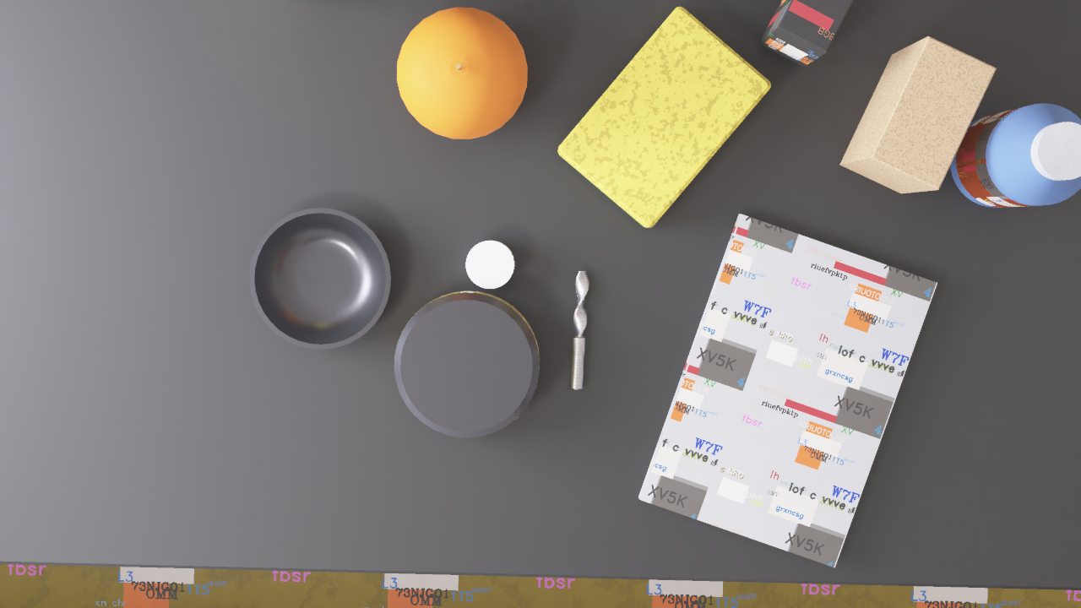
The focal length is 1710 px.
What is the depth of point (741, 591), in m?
1.972
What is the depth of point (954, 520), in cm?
103.0
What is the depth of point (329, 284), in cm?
102.1
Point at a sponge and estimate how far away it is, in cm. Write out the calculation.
Pixel: (664, 117)
Edges: (601, 191), (726, 44)
Size in the image = √((726 - 601)² + (191 - 44)²) = 193 px
Actual size ≈ 11.1 cm
Distance from the camera = focal length · actual size / size in the image = 1710 · 11.1 / 193 = 98.3 cm
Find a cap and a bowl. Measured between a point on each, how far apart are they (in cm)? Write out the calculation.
Cap: at (490, 264), depth ≈ 100.4 cm
Bowl: at (320, 279), depth ≈ 102.1 cm
Offset across the image ≈ 10.2 cm
Depth offset = 102.1 - 100.4 = 1.7 cm
Total distance = √(offset across the image² + depth offset²) = √(10.2² + 1.7²) = 10.3 cm
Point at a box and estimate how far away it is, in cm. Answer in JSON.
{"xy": [918, 116], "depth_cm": 92.1}
